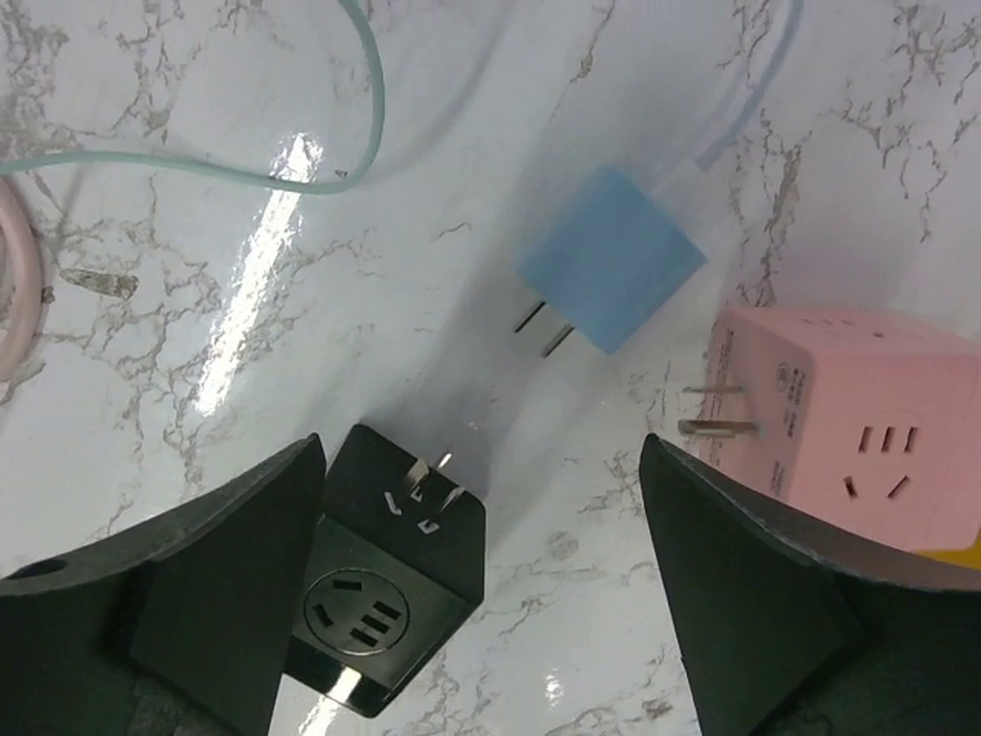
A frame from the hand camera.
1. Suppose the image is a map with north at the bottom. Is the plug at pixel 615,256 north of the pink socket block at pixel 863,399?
no
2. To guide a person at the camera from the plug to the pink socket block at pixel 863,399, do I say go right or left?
right
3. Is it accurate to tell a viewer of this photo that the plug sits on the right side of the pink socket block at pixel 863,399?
no
